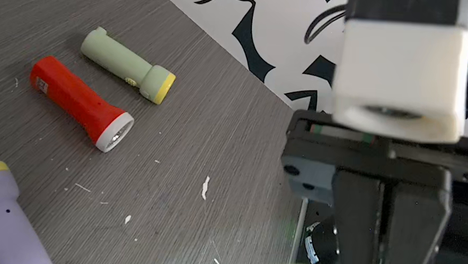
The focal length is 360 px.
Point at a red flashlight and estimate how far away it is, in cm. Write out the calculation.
Location: (106, 124)
Edge pixels: (39, 60), (121, 138)
Size in the image = sqrt((121 - 39)**2 + (138 - 60)**2) = 113 px
Actual size ~ 12.2 cm
Depth = focal length * actual size / size in the image = 360 * 12.2 / 113 = 38.9 cm
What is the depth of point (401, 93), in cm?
8.9
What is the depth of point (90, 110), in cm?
40.0
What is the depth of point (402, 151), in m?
0.152
